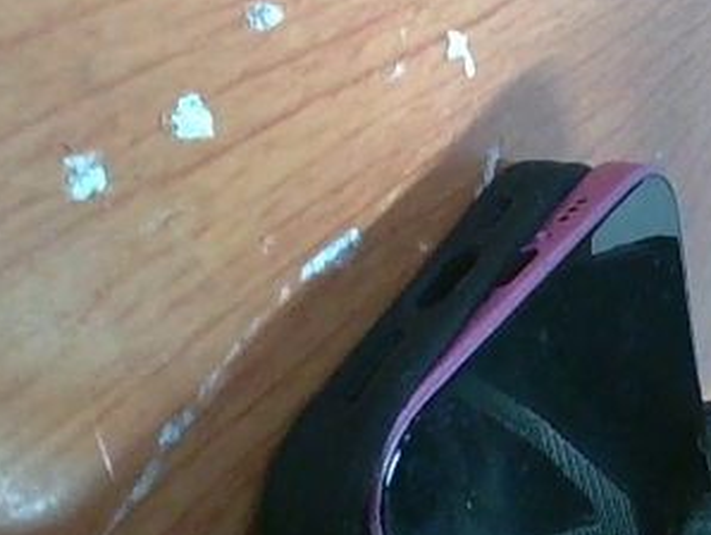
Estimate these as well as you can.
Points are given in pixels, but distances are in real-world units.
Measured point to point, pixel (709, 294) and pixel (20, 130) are 18 cm apart.
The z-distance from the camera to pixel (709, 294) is 22 cm.
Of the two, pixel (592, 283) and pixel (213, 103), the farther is pixel (592, 283).
